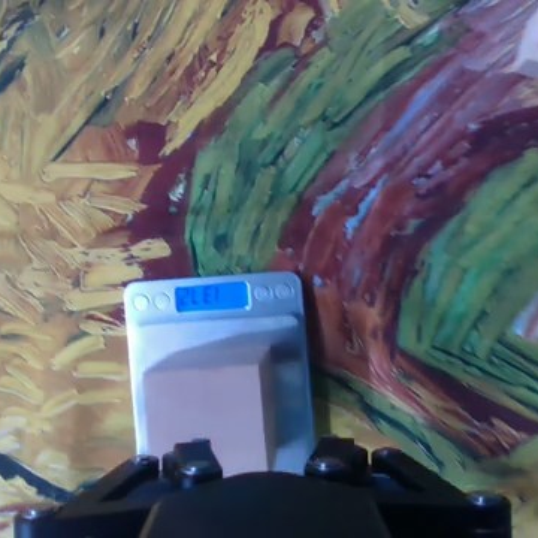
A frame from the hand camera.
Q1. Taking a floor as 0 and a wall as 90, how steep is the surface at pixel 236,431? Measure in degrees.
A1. 1°

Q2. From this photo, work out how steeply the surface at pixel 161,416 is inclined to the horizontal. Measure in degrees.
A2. 4°

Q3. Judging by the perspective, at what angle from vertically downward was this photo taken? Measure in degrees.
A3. 7°

